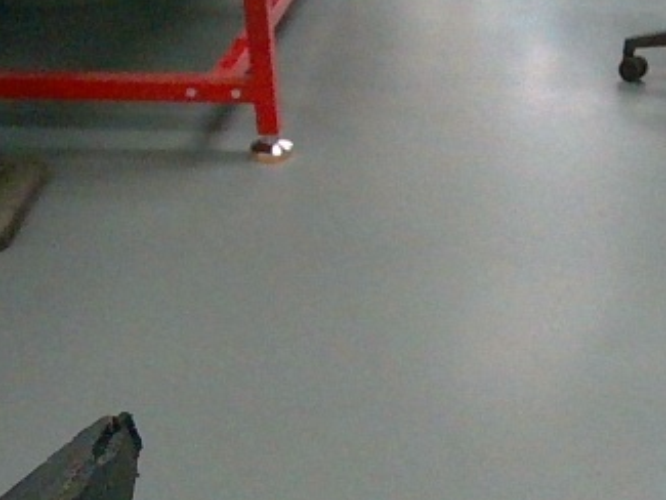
Q1. What's the z-distance of pixel (x=144, y=388) from the camera in cm?
A1. around 100 centimeters

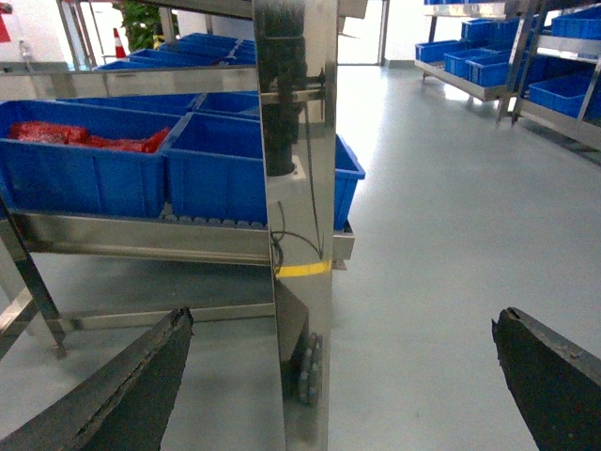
Q2. What's the z-distance of pixel (x=126, y=426) from the camera in cm?
A2. around 8 centimeters

